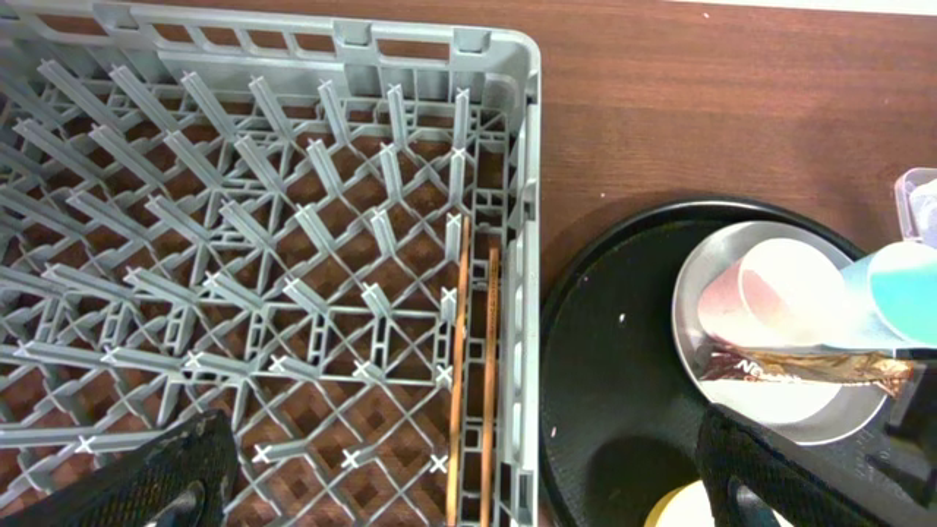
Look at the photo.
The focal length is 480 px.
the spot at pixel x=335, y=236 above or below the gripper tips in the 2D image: Above.
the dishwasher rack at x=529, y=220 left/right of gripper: Right.
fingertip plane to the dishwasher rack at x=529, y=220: 24 cm.
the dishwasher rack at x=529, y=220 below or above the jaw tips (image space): Above.
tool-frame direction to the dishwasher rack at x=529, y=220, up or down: Down.
